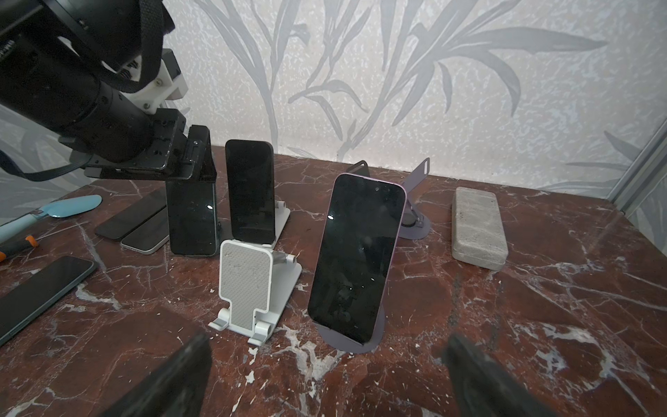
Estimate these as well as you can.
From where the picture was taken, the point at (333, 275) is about 23.2cm away.
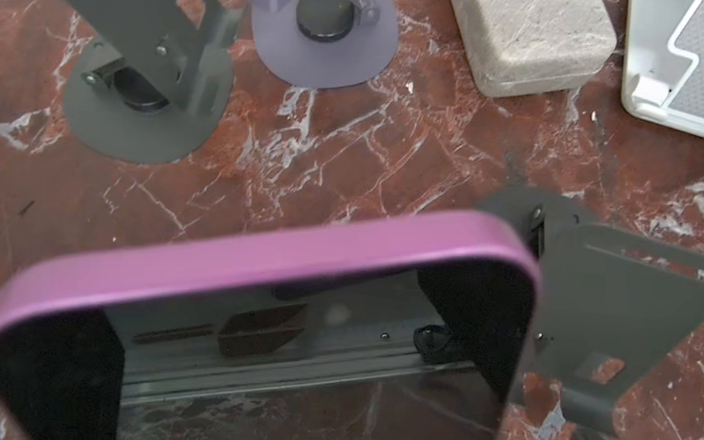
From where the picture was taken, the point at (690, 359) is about 22.3cm away.
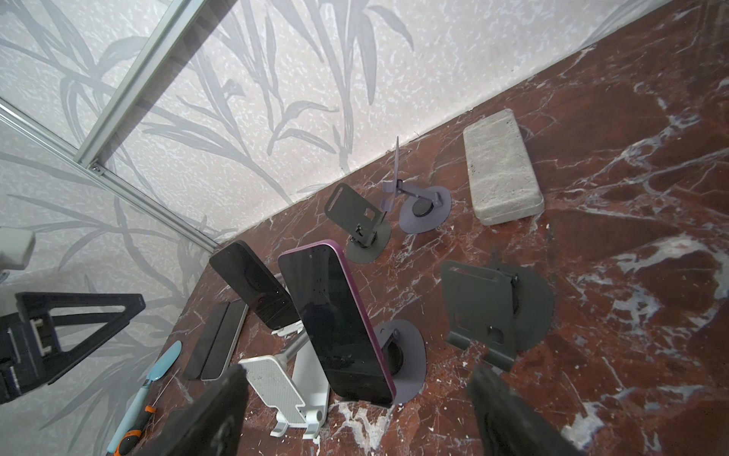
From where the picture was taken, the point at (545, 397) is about 20.0cm away.
